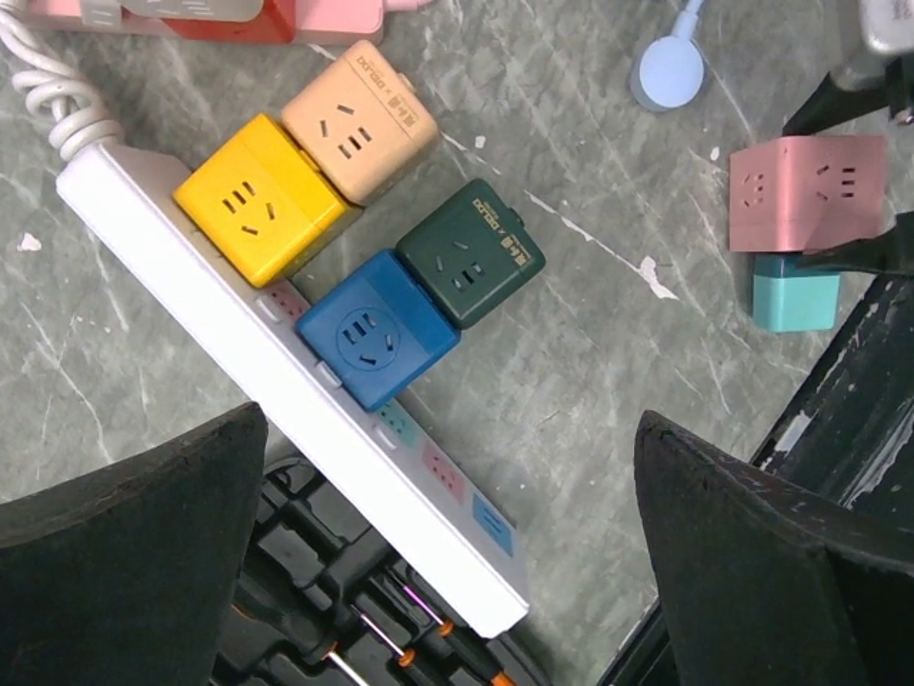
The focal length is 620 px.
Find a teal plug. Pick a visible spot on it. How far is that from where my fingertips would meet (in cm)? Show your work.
Where the fingertips would meet: pixel (450, 419), depth ≈ 14.9 cm
Teal plug: pixel (794, 292), depth ≈ 34.5 cm
Forward = object depth - fingertip depth = 34.5 - 14.9 = 19.6 cm
Right of the fingertips ≈ 18.6 cm
Down from the fingertips ≈ -4.8 cm
Straight-line distance = √(forward² + right² + down²) = √(19.6² + 18.6² + (-4.8)²) = 27.4 cm
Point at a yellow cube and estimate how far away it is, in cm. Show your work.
Location: (264, 206)
Edge pixels: (217, 248), (311, 162)
Size in the image = √((311 - 217)² + (248 - 162)²) = 127 px
Physical size ≈ 6.0 cm
Depth = focal length · physical size / size in the image = 620 · 6.0 / 127 = 29.3 cm
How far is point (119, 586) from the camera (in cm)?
8.6
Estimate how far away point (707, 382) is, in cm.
38.8
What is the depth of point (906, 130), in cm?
38.0
